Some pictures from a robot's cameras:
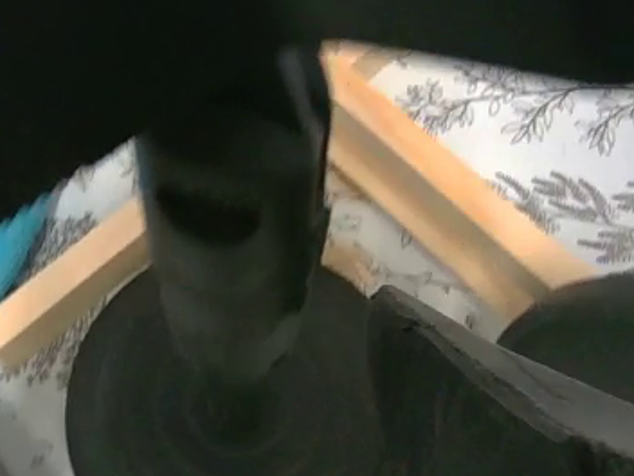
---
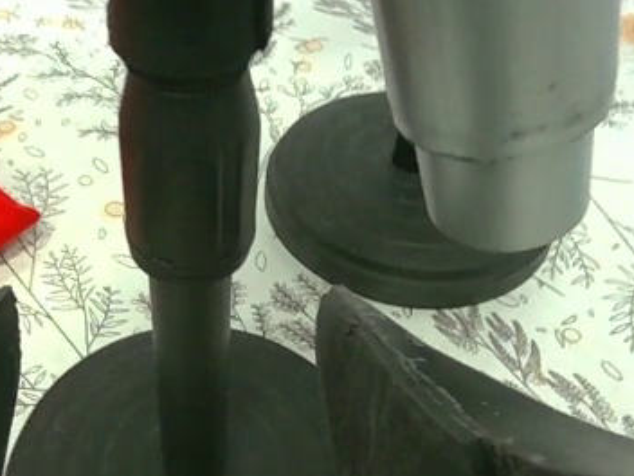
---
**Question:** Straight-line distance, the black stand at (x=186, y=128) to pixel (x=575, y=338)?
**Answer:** Roughly 0.202 meters in a straight line.

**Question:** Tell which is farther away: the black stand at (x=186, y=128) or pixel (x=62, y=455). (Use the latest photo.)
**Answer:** That's pixel (x=62, y=455).

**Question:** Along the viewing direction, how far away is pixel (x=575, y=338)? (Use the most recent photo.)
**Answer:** 0.285 meters, roughly.

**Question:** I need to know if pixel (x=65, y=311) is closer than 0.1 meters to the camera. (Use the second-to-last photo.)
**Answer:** No

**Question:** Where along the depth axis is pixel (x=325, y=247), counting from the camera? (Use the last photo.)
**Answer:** That's 0.288 meters.

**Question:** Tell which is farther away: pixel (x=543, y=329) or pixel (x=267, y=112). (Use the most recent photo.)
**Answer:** Pixel (x=267, y=112) is deeper.

